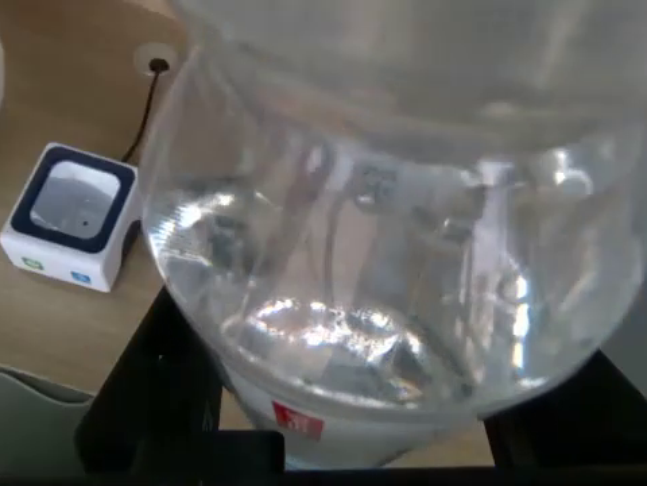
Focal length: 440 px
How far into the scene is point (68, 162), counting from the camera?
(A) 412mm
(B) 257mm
(A)
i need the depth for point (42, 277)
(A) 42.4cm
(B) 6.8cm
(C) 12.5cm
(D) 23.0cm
(A)
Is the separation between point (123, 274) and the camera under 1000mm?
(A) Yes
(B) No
(A)
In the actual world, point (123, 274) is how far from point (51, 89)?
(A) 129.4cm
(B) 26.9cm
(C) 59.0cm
(B)
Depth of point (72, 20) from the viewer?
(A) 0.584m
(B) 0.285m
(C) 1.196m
(A)
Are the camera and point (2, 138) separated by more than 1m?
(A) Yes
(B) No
(B)
